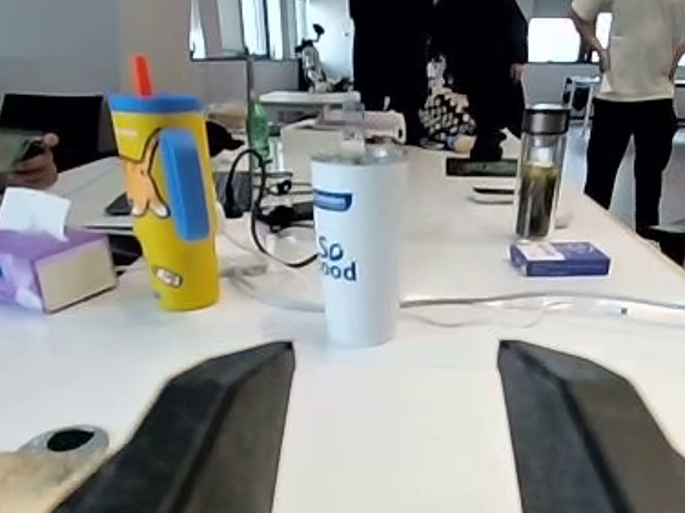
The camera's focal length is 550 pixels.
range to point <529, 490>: 7.8 centimeters
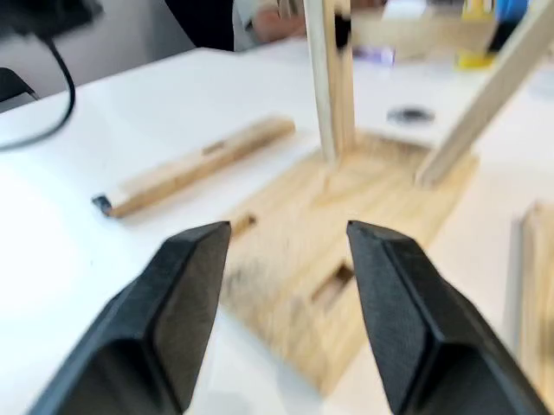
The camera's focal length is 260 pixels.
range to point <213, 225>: 9.3 centimeters
